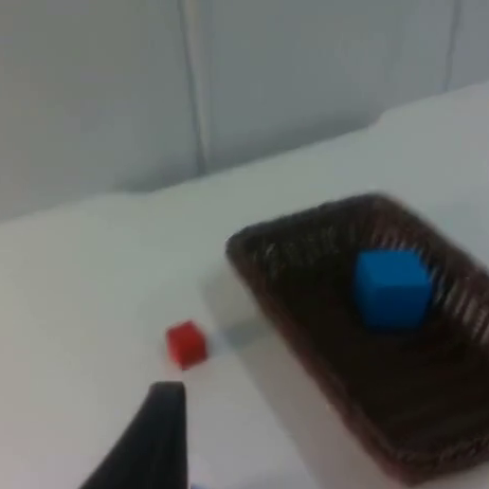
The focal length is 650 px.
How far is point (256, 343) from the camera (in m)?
0.599
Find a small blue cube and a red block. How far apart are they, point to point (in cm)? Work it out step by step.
Small blue cube: at (393, 287), depth ≈ 55.2 cm
Red block: at (185, 341), depth ≈ 56.9 cm
Gap in the image plane ≈ 18.3 cm
Depth gap = 56.9 − 55.2 = 1.7 cm
Distance = √(gap in the image plane² + depth gap²) = √(18.3² + 1.7²) = 18.4 cm
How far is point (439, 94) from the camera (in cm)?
97.4
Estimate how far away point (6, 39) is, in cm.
67.0
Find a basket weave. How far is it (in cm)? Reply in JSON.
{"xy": [437, 398], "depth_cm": 52.6}
